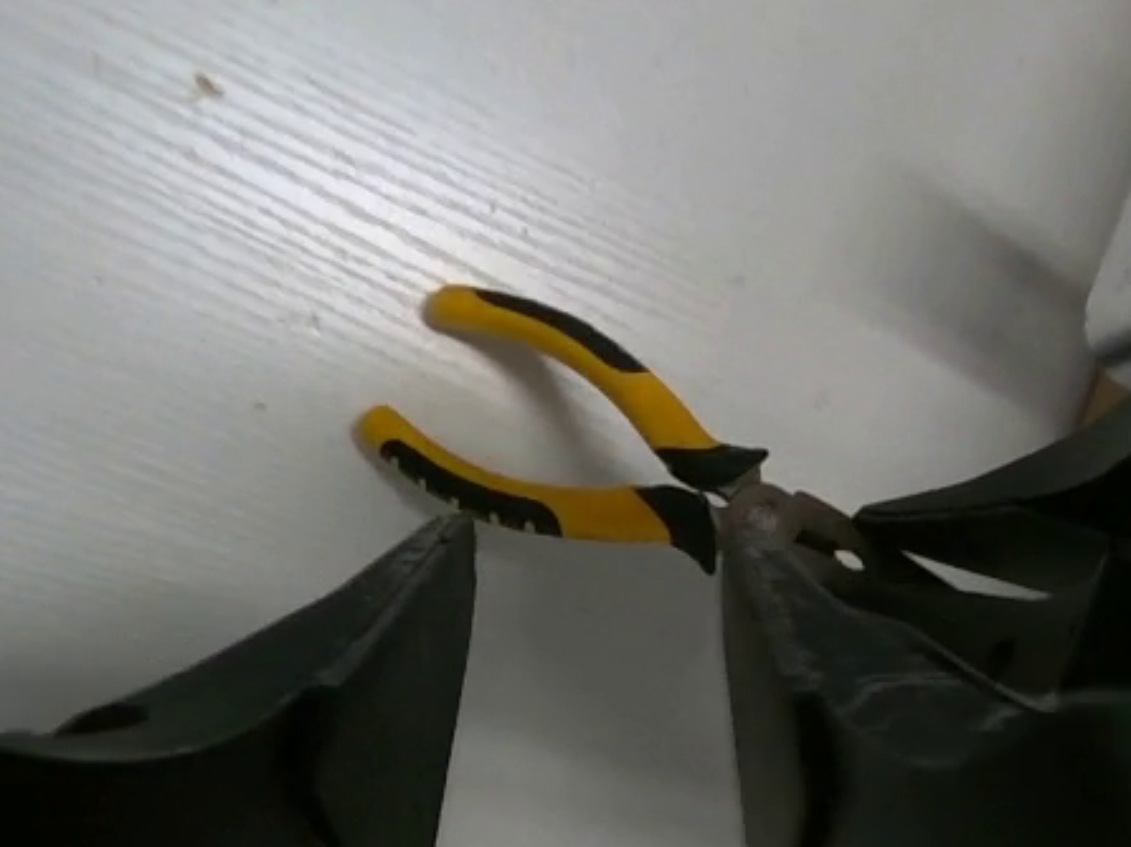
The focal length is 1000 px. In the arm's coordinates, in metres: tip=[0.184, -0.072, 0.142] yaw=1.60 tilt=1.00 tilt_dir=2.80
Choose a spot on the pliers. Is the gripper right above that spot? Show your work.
Pliers: pixel (718, 470)
Where the gripper would land: (377, 498)
Gap right in the image ≈ 0.065 m
Gap up in the image ≈ 0.007 m
Image right, in the arm's axes = (cos(yaw), sin(yaw)) = (cos(1.60), sin(1.60)) = (-0.029, 1.000)
Image up, in the arm's axes = (-sin(yaw), cos(yaw)) = (-1.000, -0.029)
Move = gap right × image right + gap up × image up = 0.065 × (-0.029, 1.000) + 0.007 × (-1.000, -0.029) = (-0.009, 0.065) m
Target = tip + move = (0.184, -0.072) + (-0.009, 0.065) = (0.175, -0.007) m
Distance to move = √((-0.009)² + 0.065²) = 0.066 m
Lined up (within 0.02 m)? 0.066 ≥ 0.02, so no
